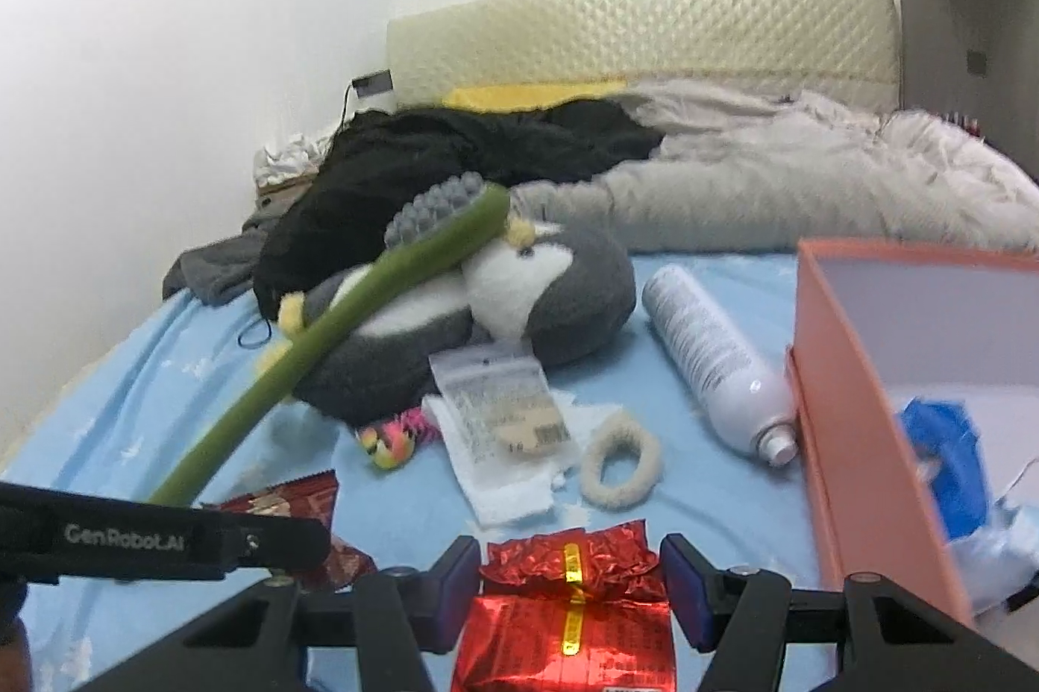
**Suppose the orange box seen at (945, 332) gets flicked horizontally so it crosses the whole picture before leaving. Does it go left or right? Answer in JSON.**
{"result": "left"}

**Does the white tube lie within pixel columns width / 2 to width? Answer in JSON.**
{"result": "yes"}

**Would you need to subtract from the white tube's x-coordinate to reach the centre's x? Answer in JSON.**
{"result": "yes"}

